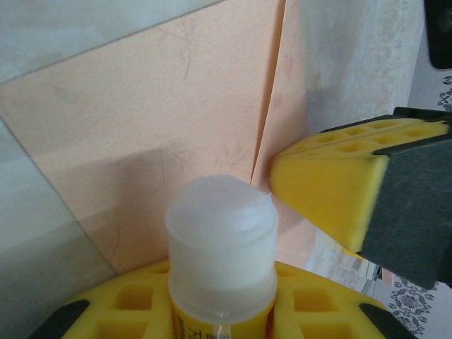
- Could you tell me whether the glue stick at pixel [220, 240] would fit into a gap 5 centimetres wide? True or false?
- true
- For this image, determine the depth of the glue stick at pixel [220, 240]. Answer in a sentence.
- The glue stick at pixel [220, 240] sits 4.8 centimetres from the camera.
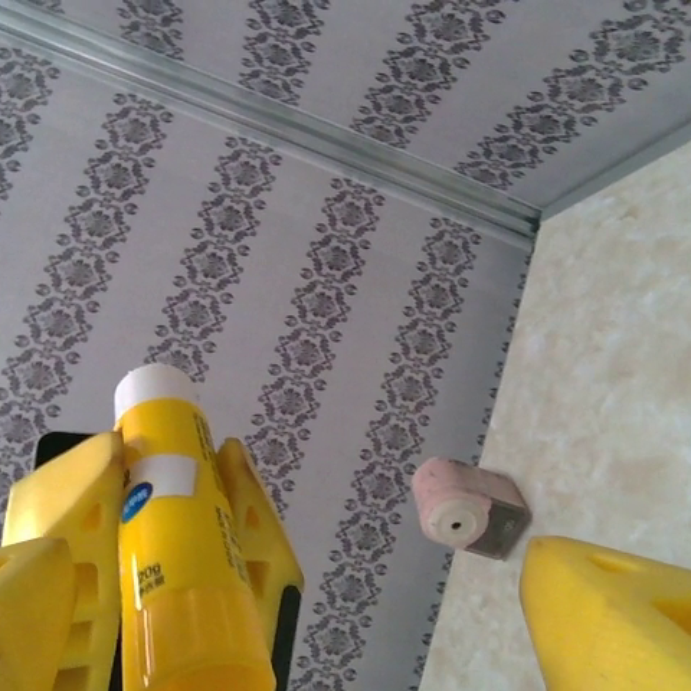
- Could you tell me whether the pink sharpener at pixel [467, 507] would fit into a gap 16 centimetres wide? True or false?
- true
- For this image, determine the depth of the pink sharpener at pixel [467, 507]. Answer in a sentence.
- The pink sharpener at pixel [467, 507] sits 46.9 centimetres from the camera.
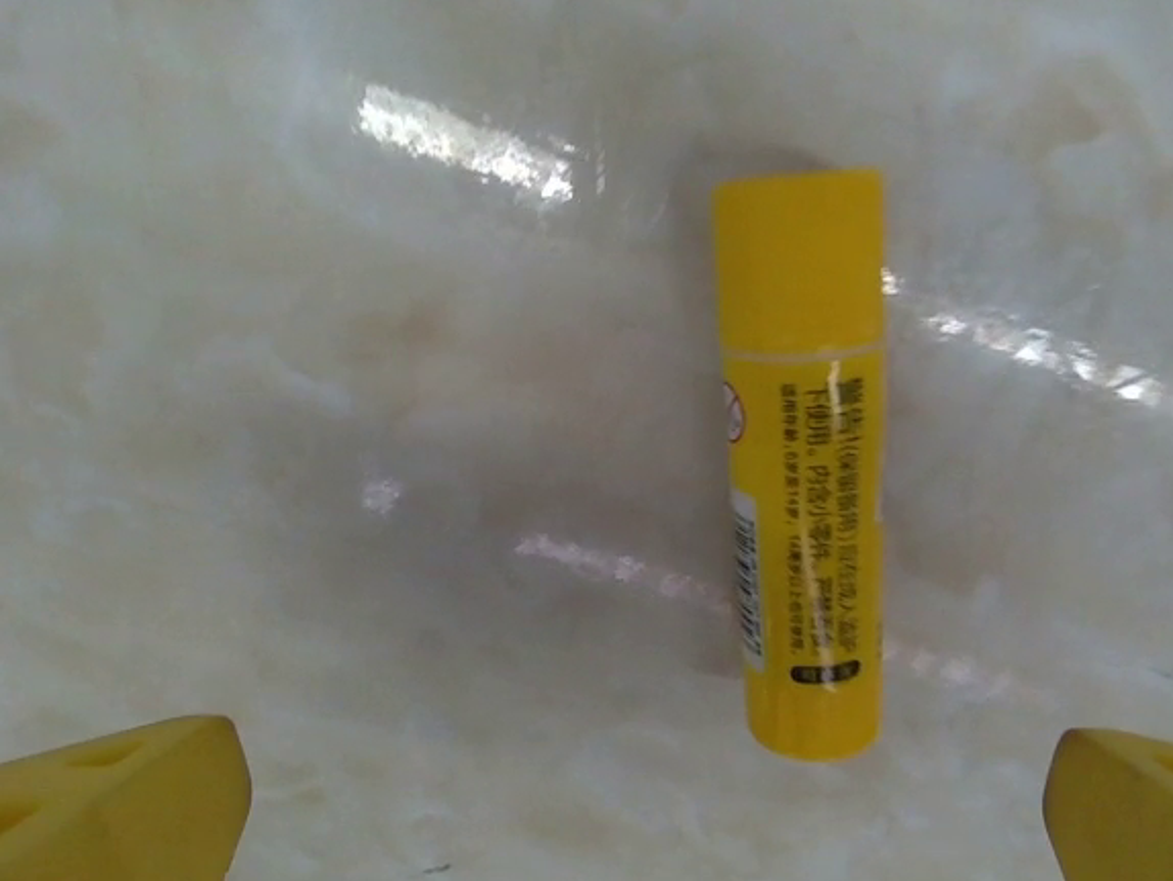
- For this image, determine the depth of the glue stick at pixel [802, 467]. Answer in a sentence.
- The glue stick at pixel [802, 467] sits 12.2 centimetres from the camera.
